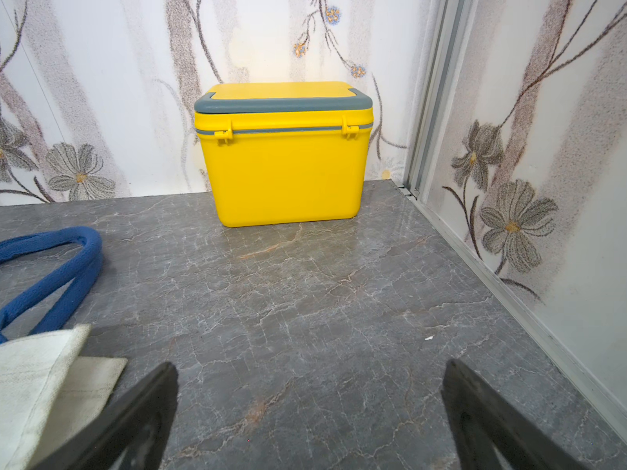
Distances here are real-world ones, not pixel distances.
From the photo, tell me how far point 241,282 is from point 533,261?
1.076 ft

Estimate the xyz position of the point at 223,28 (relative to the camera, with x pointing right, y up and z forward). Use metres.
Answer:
(-0.131, 0.281, 0.374)

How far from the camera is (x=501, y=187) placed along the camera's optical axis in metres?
0.337

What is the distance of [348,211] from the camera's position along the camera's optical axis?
15.33 inches

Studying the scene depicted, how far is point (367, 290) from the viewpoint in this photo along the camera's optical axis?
29.6 cm

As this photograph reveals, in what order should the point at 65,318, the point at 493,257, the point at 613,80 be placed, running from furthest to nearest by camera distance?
the point at 493,257
the point at 65,318
the point at 613,80

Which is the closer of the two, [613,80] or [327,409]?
[327,409]

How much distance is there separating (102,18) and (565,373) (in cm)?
63.7

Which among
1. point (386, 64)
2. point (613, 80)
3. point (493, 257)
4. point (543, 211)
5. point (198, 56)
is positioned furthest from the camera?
point (386, 64)

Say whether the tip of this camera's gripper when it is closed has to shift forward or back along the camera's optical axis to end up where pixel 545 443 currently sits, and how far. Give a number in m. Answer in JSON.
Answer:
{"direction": "back", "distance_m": 0.034}

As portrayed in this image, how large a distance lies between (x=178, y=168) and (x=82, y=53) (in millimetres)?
188

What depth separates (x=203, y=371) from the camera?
0.223 metres

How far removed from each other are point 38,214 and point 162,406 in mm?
502

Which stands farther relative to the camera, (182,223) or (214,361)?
(182,223)

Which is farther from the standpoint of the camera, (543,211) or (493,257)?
(493,257)

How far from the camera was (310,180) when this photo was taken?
35.1 cm

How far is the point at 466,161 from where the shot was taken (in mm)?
385

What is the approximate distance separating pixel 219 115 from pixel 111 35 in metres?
0.238

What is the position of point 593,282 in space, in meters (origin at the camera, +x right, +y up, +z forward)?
(0.257, -0.041, 0.253)

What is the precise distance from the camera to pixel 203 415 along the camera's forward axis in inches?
7.78

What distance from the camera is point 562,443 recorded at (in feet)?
0.609

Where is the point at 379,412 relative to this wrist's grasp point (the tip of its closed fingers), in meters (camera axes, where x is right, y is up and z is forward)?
(0.051, -0.076, 0.108)

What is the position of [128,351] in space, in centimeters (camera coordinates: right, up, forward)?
(-16.6, -9.7, 23.4)

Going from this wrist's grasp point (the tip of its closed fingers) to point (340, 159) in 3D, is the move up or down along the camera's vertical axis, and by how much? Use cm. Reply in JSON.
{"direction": "up", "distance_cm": 14.0}

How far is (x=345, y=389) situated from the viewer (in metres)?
0.216

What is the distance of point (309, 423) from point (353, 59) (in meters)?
0.454

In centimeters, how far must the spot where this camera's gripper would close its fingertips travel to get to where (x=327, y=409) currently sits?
13.2
